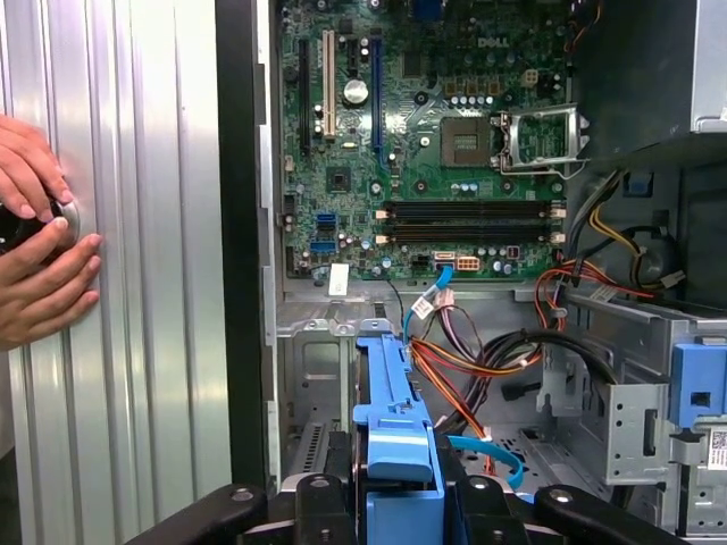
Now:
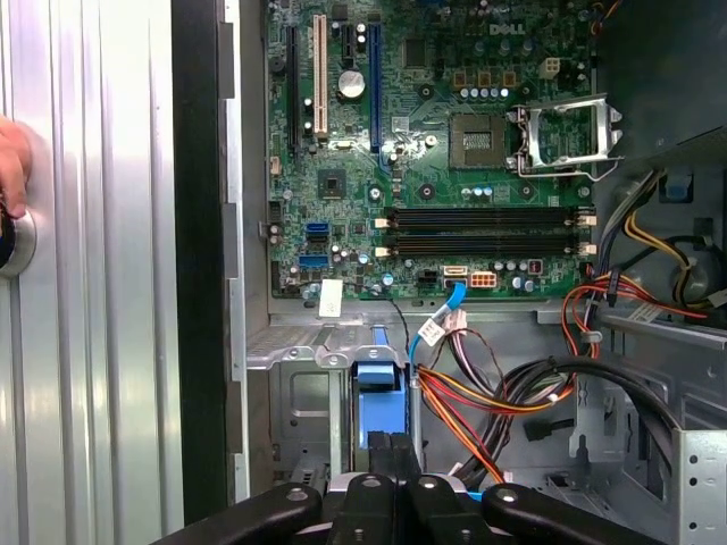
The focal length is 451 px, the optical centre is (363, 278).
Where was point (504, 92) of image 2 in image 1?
[489, 99]
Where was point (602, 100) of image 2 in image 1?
[573, 109]
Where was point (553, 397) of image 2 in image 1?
[524, 363]
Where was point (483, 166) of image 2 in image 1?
[470, 164]
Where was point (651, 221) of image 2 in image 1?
[614, 214]
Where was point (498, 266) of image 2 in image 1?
[481, 251]
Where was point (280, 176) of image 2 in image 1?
[293, 172]
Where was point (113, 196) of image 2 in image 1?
[145, 188]
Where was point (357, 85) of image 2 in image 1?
[361, 93]
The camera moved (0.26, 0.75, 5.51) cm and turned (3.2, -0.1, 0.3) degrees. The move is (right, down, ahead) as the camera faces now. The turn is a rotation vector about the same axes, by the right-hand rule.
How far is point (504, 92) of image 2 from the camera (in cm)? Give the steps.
Same point in image 1: (489, 99)
Lens distortion: small
With the camera's turn undone = (489, 99) rotated by (-3.2, 0.1, -0.3) degrees = (486, 127)
Disparity in y = 127 − 92 = 35 px
Pixels from centre = 127 − 278 = -151 px
Depth = (focal length × move down − pixels from centre × move ahead) ÷ disparity = (451 × 0.75 − (-151) × 5.51) ÷ 35 = (338.25 − (-832.01)) ÷ 35 = 1170.26 ÷ 35 = 33.4 cm
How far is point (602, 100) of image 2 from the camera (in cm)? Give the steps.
Same point in image 1: (573, 109)
Lens distortion: small
With the camera's turn undone = (573, 109) rotated by (-3.2, 0.1, -0.3) degrees = (569, 136)
Disparity in y = 136 − 100 = 36 px
Pixels from centre = 136 − 278 = -142 px
Depth = (focal length × move down − pixels from centre × move ahead) ÷ disparity = (451 × 0.75 − (-142) × 5.51) ÷ 36 = (338.25 − (-782.42)) ÷ 36 = 1120.67 ÷ 36 = 31.1 cm
